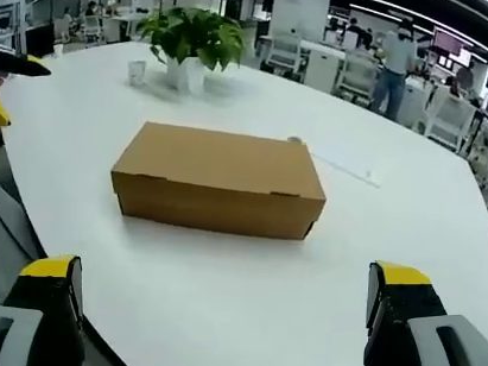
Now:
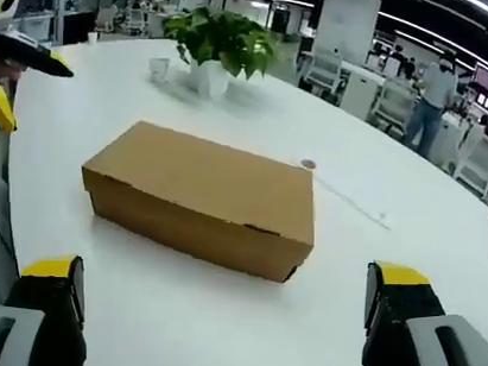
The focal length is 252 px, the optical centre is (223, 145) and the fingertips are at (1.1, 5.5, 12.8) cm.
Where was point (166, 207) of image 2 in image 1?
[199, 192]
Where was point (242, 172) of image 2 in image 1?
[251, 153]
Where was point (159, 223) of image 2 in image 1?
[190, 209]
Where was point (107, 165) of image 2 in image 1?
[135, 165]
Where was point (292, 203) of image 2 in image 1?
[297, 171]
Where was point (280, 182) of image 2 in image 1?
[282, 156]
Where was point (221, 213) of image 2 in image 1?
[247, 187]
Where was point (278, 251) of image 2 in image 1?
[297, 211]
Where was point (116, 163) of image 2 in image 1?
[141, 162]
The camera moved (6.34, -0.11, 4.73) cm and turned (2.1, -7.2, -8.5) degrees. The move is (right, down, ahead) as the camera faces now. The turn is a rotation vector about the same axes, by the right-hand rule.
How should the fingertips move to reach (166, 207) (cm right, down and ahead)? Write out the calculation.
Match in image 1: (199, 192)
Lens distortion: small
Without the rotation = (199, 192) rotated by (-2.1, 7.2, 8.5) degrees = (223, 200)
Disparity in x = 223 − 166 = 57 px
Pixels from centre = 223 − 223 = 0 px
Depth = (focal length × move right − pixels from centre × move ahead) ÷ disparity = (252 × 6.34 − 0 × 4.73) ÷ 57 = (1597.68 − 0) ÷ 57 = 1597.68 ÷ 57 = 28.0 cm
Right of the camera ≈ -6.7 cm
Down from the camera ≈ 7.2 cm
From the fingertips = (right, down, depth) − fingertips = (-6.7, 7.2, 28.0) − (1.1, 5.5, 12.8) = (-7.8, 1.7, 15.2) cm
If I closed now, would that point be between the fingertips? no
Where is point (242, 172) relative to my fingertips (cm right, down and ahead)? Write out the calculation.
Match in image 1: (251, 153)
Lens distortion: small
Without the rotation = (251, 153) rotated by (-2.1, 7.2, 8.5) degrees = (281, 169)
Disparity in x = 281 − 242 = 39 px
Pixels from centre = 281 − 223 = 58 px
Depth = (focal length × move right − pixels from centre × move ahead) ÷ disparity = (252 × 6.34 − 58 × 4.73) ÷ 39 = (1597.68 − 274.34) ÷ 39 = 1323.34 ÷ 39 = 33.9 cm
Right of the camera = (x − centre x) × depth ÷ focal length = (242 − 223) × 33.9 ÷ 252 = 2.6 cm
Down from the camera = (y − centre y) × depth ÷ focal length = (172 − 145) × 33.9 ÷ 252 = 3.6 cm
From the fingertips = (right, down, depth) − fingertips = (2.6, 3.6, 33.9) − (1.1, 5.5, 12.8) = (1.5, -1.9, 21.1) cm
If I closed now, would that point be between the fingertips? no
